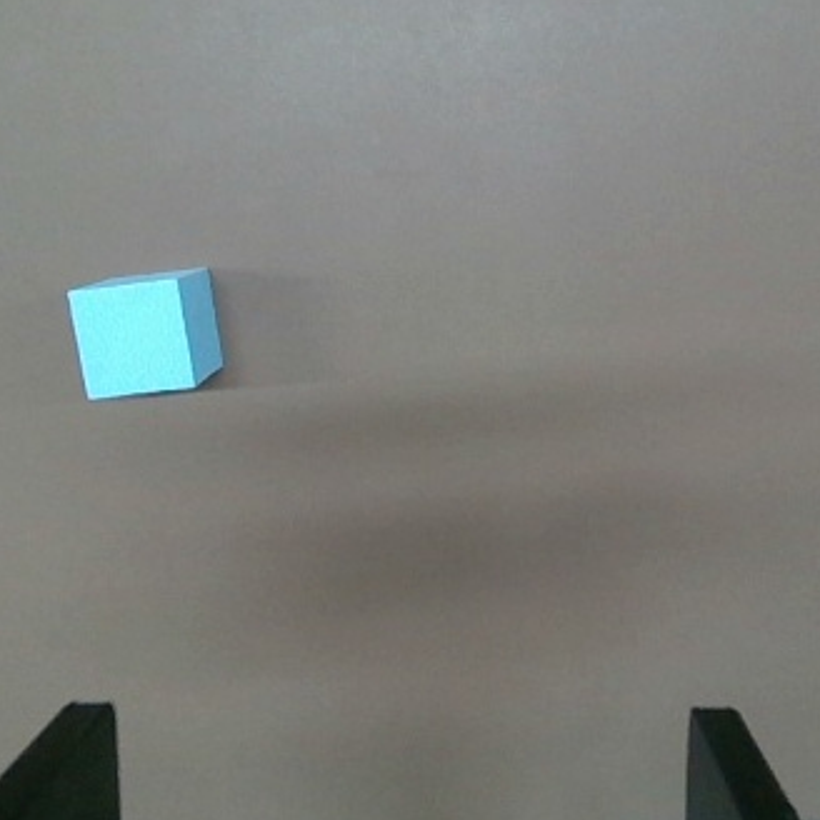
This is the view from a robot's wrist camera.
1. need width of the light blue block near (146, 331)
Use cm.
7.5 centimetres.
